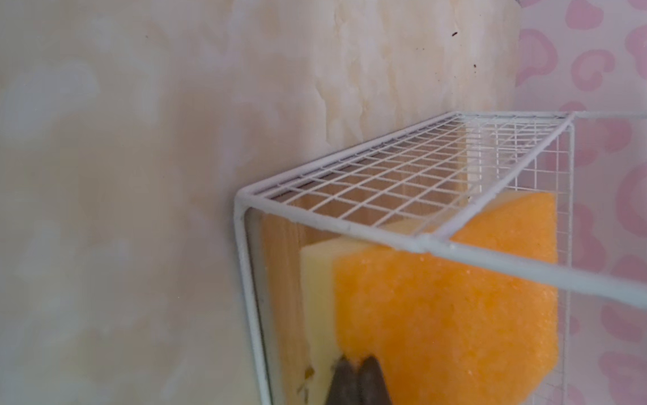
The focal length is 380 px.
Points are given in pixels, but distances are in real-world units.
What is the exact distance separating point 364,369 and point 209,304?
78mm

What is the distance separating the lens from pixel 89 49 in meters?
0.109

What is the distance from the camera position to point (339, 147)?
0.620ft

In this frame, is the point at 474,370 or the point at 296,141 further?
the point at 296,141

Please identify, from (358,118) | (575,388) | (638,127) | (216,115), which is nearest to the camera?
(216,115)

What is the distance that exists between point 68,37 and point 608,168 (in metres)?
0.440

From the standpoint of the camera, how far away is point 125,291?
12.8 cm

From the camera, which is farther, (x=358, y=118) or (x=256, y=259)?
(x=358, y=118)

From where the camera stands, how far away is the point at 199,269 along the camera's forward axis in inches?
5.70

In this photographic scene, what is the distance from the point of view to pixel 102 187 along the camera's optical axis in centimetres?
11.8

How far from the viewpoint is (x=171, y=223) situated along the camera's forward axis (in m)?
0.134

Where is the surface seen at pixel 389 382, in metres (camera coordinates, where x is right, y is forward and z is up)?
(0.017, 0.098, -0.041)

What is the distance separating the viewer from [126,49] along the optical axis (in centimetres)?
11.6

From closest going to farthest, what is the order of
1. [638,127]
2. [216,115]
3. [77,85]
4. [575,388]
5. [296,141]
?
1. [77,85]
2. [216,115]
3. [296,141]
4. [638,127]
5. [575,388]

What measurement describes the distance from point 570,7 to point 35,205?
46.8 centimetres

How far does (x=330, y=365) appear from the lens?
0.307ft

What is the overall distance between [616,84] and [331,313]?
16.14 inches

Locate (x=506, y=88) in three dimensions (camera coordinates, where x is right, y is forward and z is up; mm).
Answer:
(184, 359, 108)

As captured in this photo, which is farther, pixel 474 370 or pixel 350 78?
pixel 350 78

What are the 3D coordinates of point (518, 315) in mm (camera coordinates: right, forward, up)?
(71, 137, -37)

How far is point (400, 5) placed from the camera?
212 millimetres

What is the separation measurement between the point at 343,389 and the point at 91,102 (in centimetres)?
9.9

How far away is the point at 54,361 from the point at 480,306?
12.5cm
